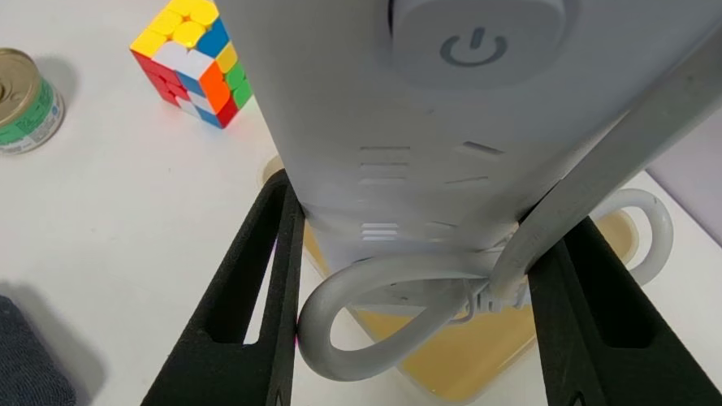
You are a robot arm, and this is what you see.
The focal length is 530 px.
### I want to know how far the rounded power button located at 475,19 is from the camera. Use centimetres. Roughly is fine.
6 cm

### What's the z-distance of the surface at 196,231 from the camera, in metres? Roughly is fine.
0.33 m

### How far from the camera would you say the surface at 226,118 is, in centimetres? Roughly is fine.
36 cm

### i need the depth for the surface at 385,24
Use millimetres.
61 mm

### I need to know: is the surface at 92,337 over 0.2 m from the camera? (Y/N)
Y

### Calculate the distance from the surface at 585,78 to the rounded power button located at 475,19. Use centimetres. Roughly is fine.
2 cm

